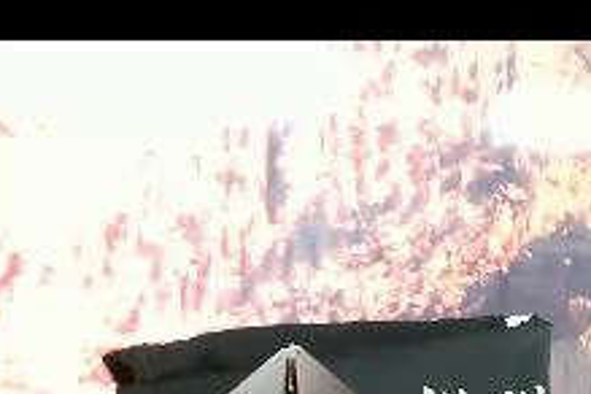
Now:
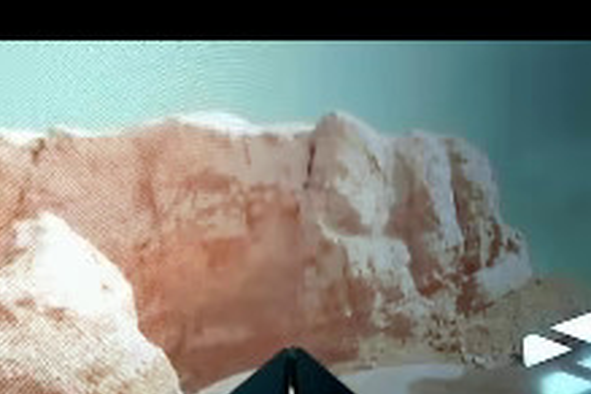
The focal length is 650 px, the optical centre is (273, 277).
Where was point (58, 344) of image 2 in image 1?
out of view
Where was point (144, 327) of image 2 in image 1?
out of view
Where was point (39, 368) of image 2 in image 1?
out of view
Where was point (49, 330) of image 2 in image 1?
out of view
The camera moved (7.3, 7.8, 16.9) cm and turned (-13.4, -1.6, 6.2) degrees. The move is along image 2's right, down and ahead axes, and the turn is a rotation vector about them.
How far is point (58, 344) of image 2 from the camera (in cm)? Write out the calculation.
Match in image 1: out of view, so can't triangulate
Depth by eye ≈ 24.7 cm
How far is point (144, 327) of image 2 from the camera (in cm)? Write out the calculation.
Match in image 1: out of view, so can't triangulate
Depth by eye ≈ 26.1 cm
